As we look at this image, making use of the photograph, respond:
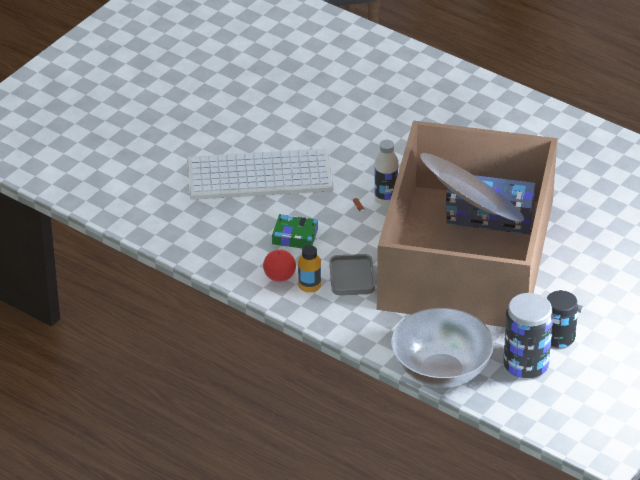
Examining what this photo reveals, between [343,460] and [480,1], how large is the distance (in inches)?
74.78

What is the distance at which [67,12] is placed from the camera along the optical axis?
24.465ft

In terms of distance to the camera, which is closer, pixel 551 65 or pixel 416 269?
pixel 416 269

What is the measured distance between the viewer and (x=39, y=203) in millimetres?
5371

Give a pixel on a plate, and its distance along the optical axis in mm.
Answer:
[471, 188], 5172 mm

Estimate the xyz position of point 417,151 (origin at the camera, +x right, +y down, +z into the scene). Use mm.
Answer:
(203, -184, 5334)

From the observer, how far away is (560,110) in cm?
559.6

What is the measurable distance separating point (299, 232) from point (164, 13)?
0.857m

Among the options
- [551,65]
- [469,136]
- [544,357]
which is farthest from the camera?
[551,65]

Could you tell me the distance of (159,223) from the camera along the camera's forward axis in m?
5.315

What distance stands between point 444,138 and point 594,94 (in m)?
1.939

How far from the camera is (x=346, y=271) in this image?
519.6 centimetres

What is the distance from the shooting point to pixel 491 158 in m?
5.307

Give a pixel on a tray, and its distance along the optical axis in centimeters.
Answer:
(352, 274), 518.9 centimeters

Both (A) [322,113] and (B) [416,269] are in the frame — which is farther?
(A) [322,113]

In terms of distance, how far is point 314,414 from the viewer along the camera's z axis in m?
6.212

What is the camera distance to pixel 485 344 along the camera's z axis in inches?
195.64

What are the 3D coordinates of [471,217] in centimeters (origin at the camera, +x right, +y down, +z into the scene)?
(31.1, -4.6, 526.9)

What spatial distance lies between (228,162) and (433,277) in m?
0.631
